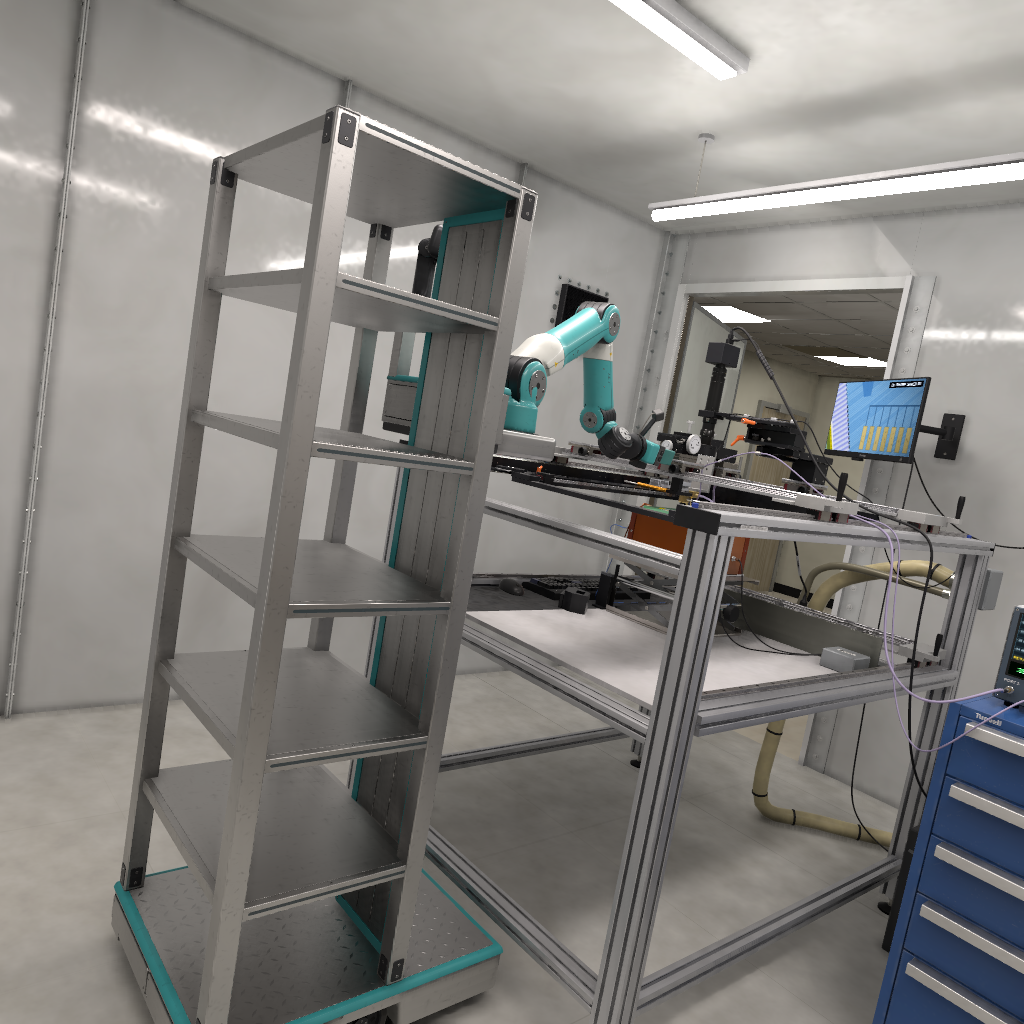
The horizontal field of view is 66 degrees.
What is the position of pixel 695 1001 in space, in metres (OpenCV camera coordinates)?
(0.431, 1.149, 1.838)

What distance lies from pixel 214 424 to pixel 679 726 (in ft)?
3.376

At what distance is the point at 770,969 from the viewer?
2.006 m

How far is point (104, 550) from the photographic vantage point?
274.1 cm

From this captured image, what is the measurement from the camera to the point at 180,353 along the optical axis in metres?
2.774

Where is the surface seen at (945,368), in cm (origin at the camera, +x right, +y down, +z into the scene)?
(174.2, -57.7, 314.5)

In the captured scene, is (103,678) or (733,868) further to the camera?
(103,678)

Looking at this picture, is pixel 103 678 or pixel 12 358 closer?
pixel 12 358

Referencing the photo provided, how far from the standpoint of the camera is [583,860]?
2.369 meters

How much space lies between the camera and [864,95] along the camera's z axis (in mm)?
2380

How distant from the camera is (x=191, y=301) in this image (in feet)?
9.068

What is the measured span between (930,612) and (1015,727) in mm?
1743

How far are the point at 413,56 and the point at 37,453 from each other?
1.812 meters

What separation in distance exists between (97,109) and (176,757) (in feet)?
6.857

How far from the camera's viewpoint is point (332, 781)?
176.9 cm

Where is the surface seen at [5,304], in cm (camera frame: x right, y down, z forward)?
(-156.9, -64.3, 242.5)

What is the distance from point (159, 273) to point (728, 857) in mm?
2726

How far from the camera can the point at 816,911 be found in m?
2.003

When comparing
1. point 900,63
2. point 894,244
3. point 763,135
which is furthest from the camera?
point 894,244

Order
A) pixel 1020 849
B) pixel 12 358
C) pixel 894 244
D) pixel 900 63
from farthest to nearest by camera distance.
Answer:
pixel 894 244 → pixel 12 358 → pixel 900 63 → pixel 1020 849

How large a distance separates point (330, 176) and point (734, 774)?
287.6cm

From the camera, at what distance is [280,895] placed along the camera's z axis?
52.83 inches

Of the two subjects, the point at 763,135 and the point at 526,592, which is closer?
the point at 526,592
